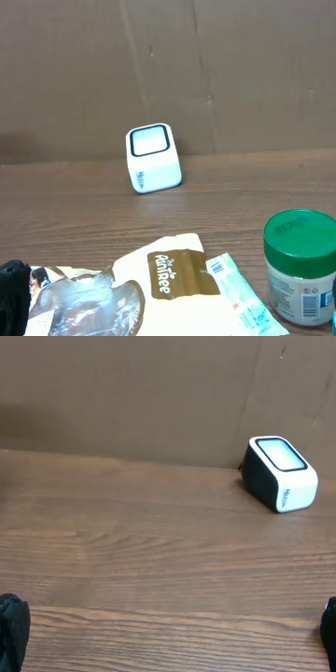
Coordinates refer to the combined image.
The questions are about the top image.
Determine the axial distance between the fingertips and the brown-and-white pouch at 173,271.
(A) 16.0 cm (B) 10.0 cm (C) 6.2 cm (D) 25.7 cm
(A) 16.0 cm
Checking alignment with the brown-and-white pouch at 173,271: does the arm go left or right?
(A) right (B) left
(B) left
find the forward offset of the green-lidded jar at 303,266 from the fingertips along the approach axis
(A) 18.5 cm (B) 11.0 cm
(B) 11.0 cm
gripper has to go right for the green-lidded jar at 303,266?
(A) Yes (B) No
(A) Yes
